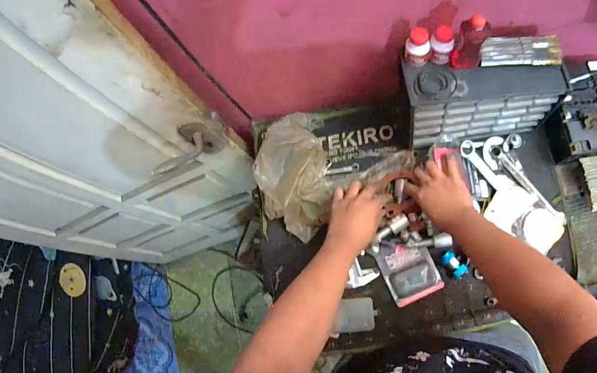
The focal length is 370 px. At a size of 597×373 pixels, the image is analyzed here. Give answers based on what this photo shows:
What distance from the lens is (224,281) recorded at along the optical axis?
1577 mm

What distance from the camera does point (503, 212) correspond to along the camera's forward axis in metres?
0.635

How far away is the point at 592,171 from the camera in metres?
0.566

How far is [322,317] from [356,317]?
0.798ft

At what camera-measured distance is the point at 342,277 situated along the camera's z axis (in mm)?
533

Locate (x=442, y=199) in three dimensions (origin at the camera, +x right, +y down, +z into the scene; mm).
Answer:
(227, 20, 547)

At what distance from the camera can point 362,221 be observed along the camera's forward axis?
609mm

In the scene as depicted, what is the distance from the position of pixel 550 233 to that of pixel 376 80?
0.489 m

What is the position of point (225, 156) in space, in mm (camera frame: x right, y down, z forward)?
(-171, -70, 839)

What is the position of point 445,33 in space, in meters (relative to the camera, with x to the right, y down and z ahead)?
(0.213, -0.238, 0.490)

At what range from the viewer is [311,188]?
72.4 centimetres

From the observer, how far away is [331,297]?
0.500 meters

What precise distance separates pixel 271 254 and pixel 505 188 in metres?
0.505

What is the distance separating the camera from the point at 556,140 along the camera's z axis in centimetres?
64.8

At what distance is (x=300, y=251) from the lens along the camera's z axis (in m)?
0.760
